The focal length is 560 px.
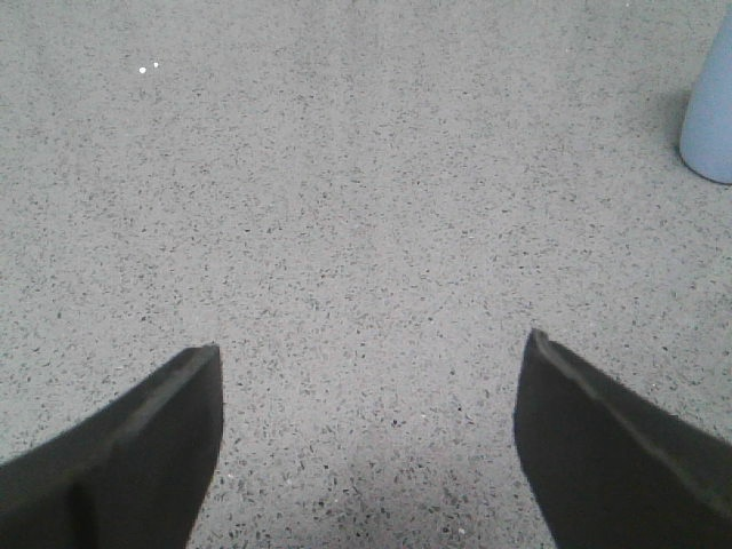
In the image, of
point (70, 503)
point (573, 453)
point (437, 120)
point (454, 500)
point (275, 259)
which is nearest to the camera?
point (70, 503)

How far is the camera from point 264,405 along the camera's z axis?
0.29m

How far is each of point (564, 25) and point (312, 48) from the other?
21.3 centimetres

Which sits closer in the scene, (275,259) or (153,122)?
(275,259)

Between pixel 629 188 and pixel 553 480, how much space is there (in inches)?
12.40

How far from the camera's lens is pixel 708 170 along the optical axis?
0.36 metres

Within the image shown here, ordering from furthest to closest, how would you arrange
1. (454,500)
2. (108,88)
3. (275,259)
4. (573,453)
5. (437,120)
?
(108,88) → (437,120) → (275,259) → (454,500) → (573,453)

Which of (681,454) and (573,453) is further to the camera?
(573,453)

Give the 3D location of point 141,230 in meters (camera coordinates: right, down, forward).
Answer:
(-0.143, -0.012, 0.358)

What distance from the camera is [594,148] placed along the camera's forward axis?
391 millimetres

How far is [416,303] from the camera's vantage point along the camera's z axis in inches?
12.63

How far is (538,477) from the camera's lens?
0.339 feet

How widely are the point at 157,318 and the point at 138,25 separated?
0.991 ft

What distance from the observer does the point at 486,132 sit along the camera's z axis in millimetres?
404

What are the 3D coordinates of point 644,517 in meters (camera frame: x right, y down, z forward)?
(0.036, 0.035, 0.074)

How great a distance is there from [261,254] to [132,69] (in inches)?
8.84

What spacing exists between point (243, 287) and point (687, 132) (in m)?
0.30

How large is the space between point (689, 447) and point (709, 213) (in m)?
0.33

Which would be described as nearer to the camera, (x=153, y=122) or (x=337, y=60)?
(x=153, y=122)

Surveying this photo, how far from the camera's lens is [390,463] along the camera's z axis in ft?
0.89

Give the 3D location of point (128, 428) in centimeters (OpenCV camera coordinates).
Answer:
(-3.3, 2.5, 7.9)

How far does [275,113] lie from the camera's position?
42.1 centimetres

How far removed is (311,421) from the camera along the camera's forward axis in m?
0.28
